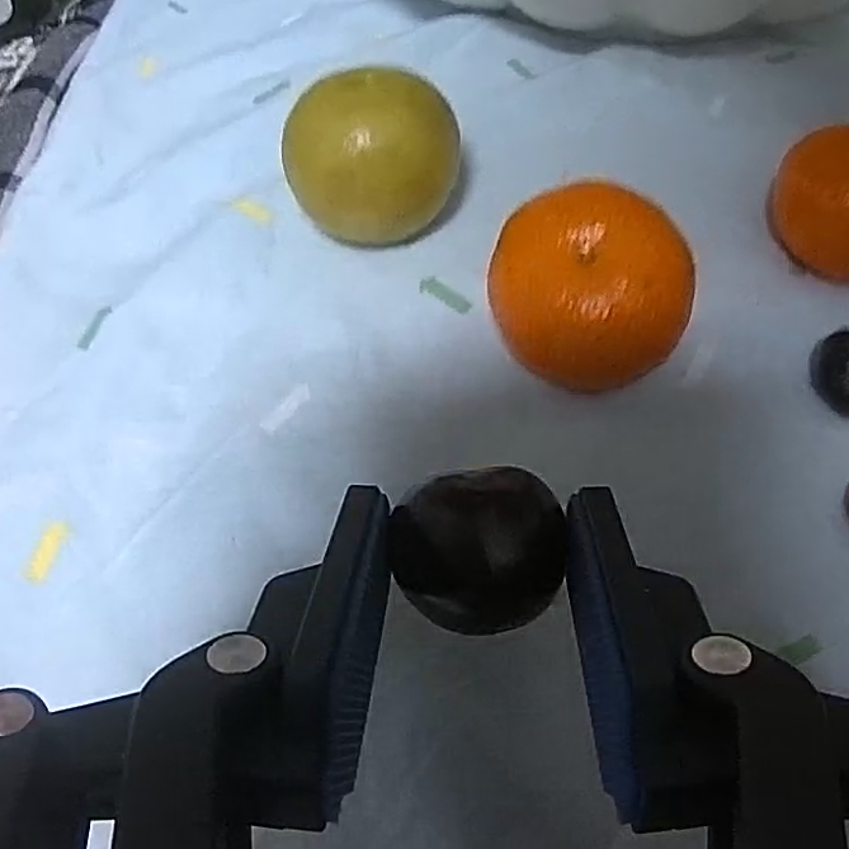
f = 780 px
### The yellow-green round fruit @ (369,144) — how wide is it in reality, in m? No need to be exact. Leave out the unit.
0.05

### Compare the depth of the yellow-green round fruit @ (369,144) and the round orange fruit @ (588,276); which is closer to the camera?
round orange fruit

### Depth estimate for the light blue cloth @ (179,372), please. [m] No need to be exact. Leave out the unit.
0.18

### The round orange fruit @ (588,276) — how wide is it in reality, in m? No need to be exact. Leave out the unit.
0.04

